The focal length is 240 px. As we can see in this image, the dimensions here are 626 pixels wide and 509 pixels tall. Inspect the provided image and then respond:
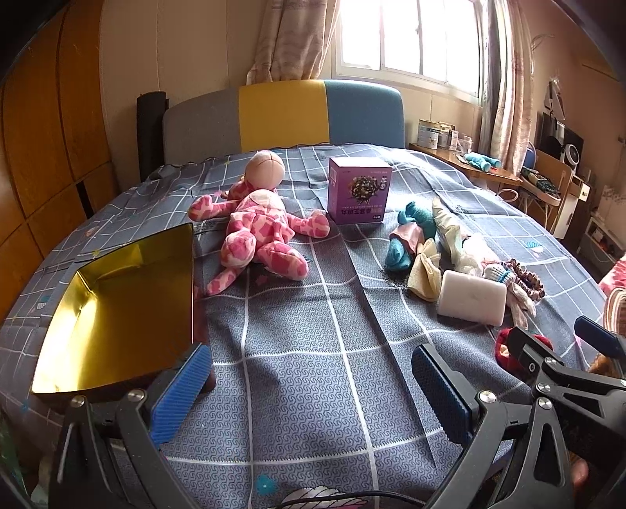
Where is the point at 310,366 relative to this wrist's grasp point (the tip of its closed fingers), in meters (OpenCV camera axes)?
(0.000, 0.054, 0.088)

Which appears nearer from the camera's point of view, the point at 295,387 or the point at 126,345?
the point at 295,387

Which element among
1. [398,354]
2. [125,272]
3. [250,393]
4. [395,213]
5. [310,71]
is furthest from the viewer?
[310,71]

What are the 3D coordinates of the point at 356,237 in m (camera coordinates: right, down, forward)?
(0.079, -0.062, 0.408)

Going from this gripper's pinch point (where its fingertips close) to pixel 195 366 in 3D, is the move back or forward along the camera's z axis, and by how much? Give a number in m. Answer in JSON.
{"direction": "back", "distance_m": 0.038}

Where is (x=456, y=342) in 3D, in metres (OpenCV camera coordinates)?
(0.160, 0.076, 0.222)

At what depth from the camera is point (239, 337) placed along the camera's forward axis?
242 millimetres

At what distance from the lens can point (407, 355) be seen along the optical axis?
22.5cm

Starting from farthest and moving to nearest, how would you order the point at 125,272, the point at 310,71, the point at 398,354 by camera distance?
the point at 310,71 → the point at 125,272 → the point at 398,354

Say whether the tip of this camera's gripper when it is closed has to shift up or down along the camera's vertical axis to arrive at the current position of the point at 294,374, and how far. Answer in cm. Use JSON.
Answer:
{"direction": "down", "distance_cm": 5.9}

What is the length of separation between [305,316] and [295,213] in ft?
0.824

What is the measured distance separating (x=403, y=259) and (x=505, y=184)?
1.169 meters

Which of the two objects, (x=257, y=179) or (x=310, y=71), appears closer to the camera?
(x=257, y=179)

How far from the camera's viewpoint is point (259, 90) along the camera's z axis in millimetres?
788

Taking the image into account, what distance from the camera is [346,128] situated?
0.889 meters

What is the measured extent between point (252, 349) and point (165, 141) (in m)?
1.078

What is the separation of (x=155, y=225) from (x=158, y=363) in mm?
381

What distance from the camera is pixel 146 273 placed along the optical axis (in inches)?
13.36

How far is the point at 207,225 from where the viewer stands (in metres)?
0.442

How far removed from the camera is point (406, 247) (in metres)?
0.335

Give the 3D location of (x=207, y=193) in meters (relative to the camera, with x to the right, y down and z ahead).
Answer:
(-0.286, -0.222, 0.600)

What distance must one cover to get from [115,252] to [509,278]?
63.0cm

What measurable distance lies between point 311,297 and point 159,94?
4.205 feet

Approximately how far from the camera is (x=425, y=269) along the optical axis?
0.996ft

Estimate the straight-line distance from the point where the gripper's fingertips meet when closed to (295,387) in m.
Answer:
0.098

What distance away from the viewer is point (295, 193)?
0.584 meters
